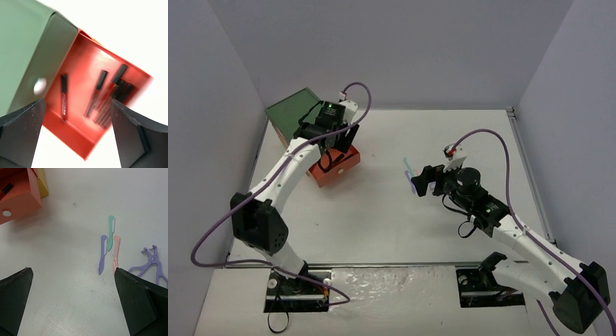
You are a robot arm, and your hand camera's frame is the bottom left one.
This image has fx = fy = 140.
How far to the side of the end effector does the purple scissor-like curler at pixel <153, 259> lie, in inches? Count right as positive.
+6.9

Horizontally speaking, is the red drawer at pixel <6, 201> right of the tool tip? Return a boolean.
False

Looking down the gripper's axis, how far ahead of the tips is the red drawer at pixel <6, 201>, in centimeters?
22.8

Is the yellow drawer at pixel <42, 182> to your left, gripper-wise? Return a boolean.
True

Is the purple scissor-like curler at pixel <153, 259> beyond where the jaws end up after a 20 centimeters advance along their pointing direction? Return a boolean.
False

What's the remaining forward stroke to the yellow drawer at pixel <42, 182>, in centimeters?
38.0

